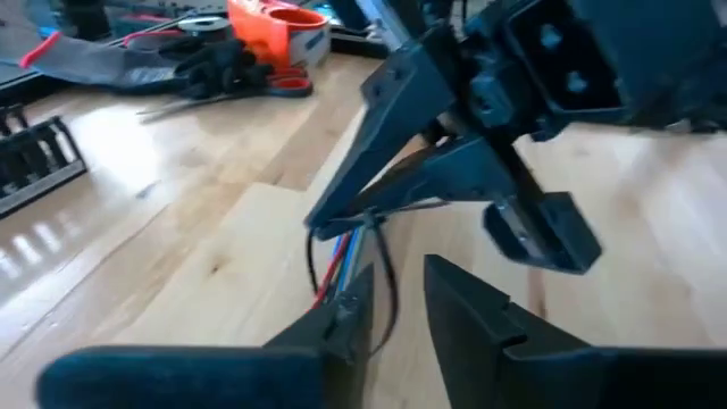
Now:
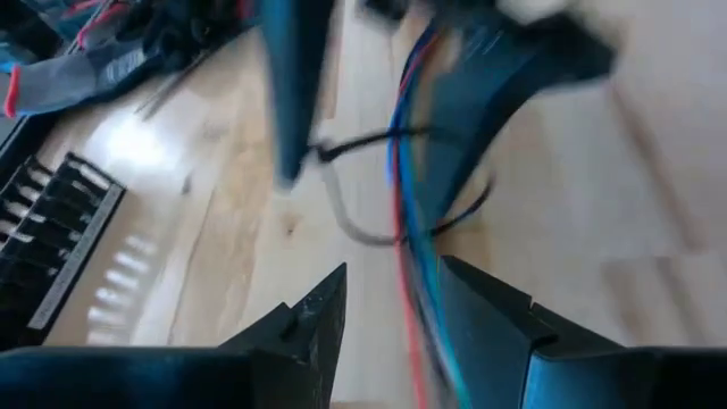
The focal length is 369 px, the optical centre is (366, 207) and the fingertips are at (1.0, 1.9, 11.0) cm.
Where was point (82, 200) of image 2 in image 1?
[39, 161]
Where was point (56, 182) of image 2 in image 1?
[26, 134]
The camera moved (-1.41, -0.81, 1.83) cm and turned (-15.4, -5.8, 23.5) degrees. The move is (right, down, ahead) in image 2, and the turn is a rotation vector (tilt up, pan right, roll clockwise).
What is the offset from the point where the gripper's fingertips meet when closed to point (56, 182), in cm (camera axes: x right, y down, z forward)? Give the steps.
In image 1: (26, 134)
Lens distortion: small, but the parallax is too slight for a reliable depth
Estimated depth ≈ 24.4 cm
Right of the camera ≈ -20.8 cm
Down from the camera ≈ -1.7 cm
From the fingertips = (right, down, depth) - fingertips = (-20.8, -1.7, 24.4) - (1.0, 1.9, 11.0) = (-21.8, -3.6, 13.4) cm
Would the fingertips close on that exact spot? no
